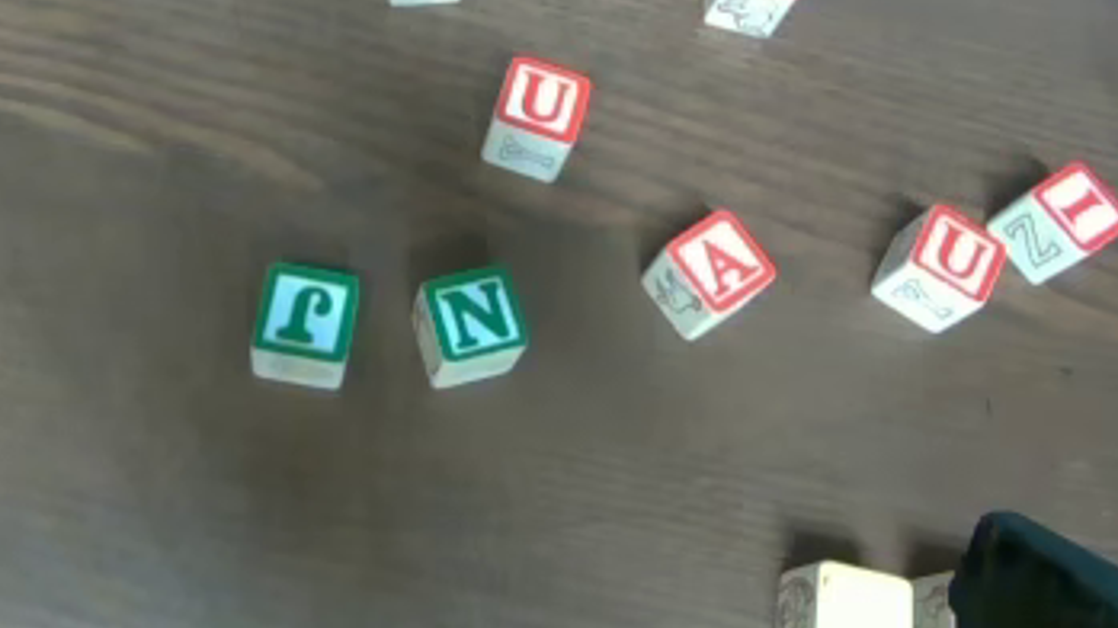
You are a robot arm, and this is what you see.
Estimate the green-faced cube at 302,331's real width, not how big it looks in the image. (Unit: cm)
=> about 2.9 centimetres
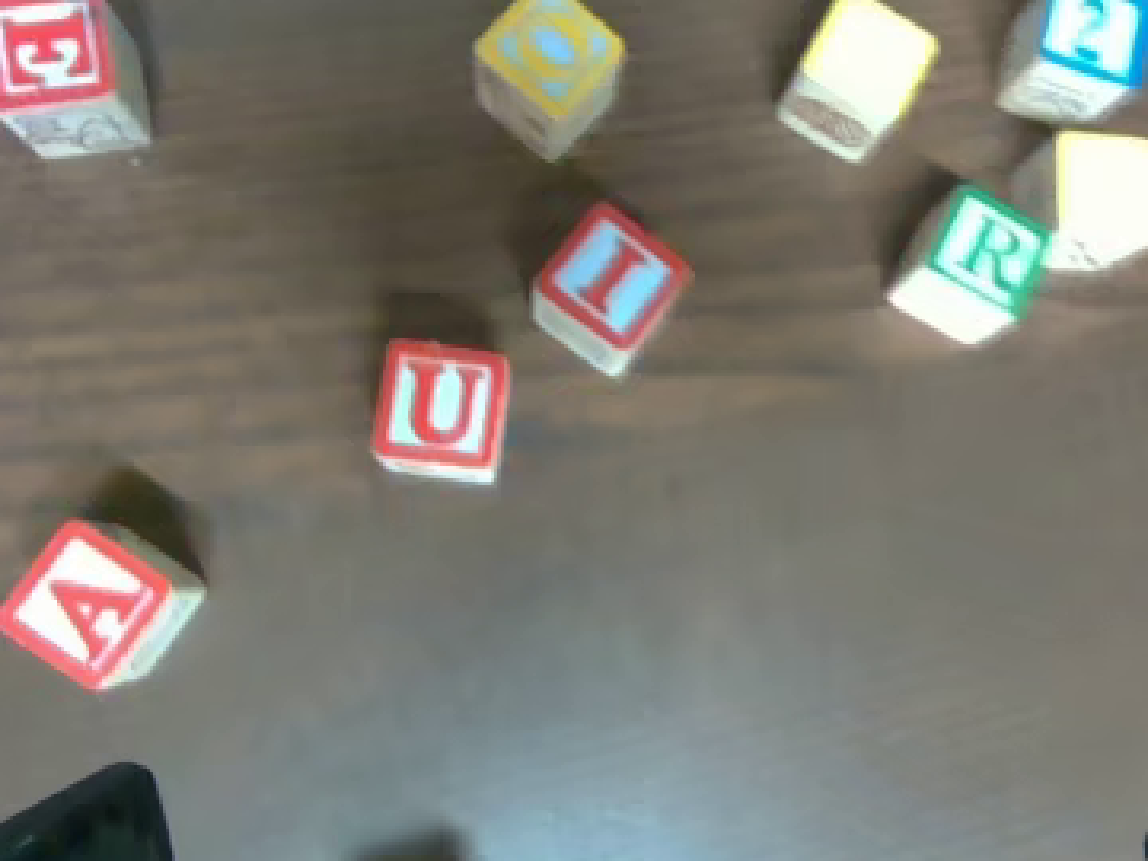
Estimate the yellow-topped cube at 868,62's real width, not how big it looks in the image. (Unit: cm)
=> about 3.1 centimetres
